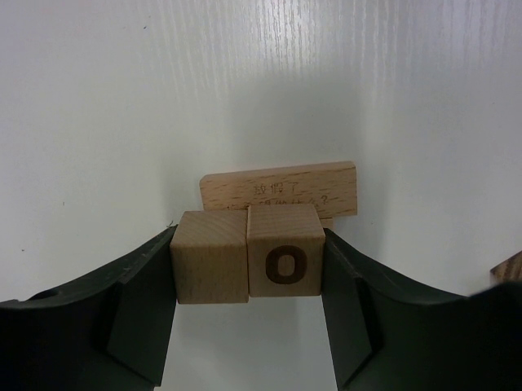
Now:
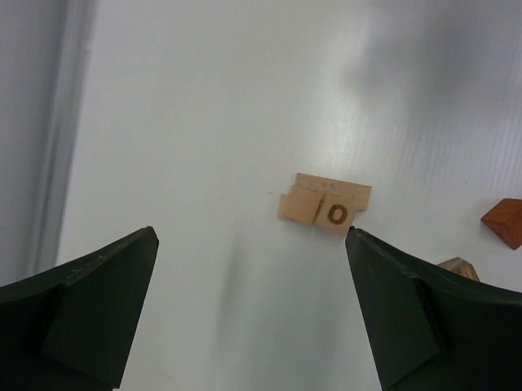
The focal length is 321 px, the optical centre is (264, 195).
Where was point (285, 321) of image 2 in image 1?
out of view
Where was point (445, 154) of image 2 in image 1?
[492, 47]
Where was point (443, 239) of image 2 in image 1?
[509, 217]
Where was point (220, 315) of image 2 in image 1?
out of view
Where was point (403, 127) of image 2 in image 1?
[389, 13]
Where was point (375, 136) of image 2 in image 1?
[335, 52]
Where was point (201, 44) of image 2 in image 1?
out of view
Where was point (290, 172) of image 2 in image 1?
[191, 177]
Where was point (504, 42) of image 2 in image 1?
out of view
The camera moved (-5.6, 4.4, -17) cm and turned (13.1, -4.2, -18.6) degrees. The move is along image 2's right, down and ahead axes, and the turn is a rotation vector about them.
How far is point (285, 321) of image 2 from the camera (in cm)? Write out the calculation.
Same point in image 1: out of view, so can't triangulate
Depth by eye ~ 34.5 cm
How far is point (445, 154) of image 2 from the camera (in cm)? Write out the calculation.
Same point in image 1: (492, 47)
Lens distortion: small
With the camera's turn undone = (492, 47) rotated by (-13.1, 4.2, 18.6) degrees = (541, 204)
Disparity in x = 541 - 445 = 96 px
Pixels from centre = 541 - 264 = 277 px
Depth = (focal length * move right - pixels from centre * move ahead) / disparity = (321 * (-5.6) - 277 * (-17)) / 96 = (-1797.6 - (-4709)) / 96 = 2911.4 / 96 = 30.3 cm
